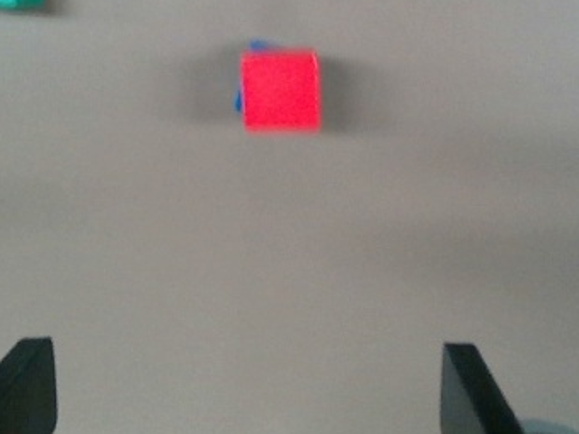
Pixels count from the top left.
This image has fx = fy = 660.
the red block located at <281, 79> approach depth from the jaw tips:
27.3 cm.
the red block located at <281, 79> offset above or below gripper aim (wrist camera):
Up 5.5 cm.
the red block located at <281, 79> lateral offset relative to the gripper:
Right 0.2 cm.
